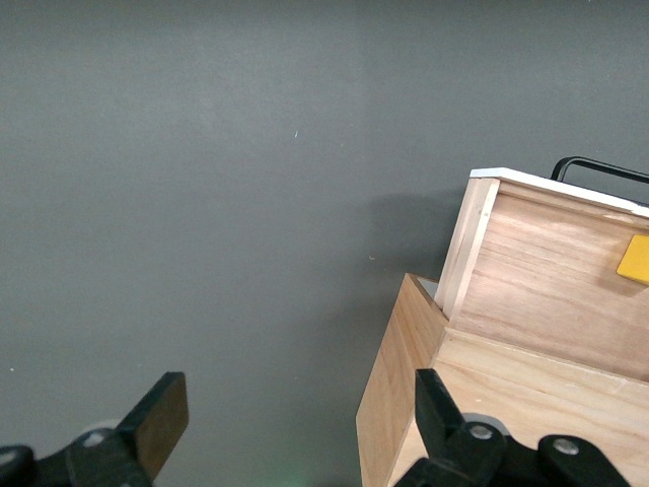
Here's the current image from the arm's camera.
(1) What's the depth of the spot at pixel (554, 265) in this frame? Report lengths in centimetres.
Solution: 45.6 centimetres.
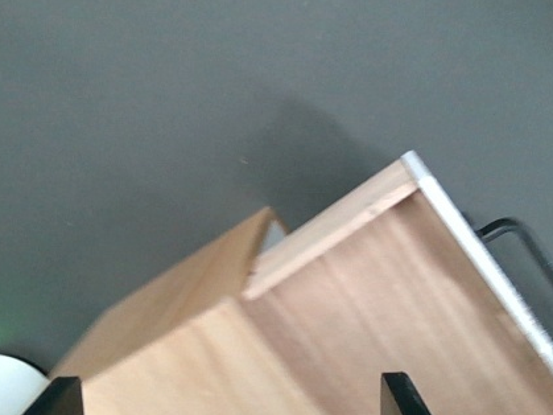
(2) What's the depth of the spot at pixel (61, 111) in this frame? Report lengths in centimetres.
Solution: 55.7 centimetres.
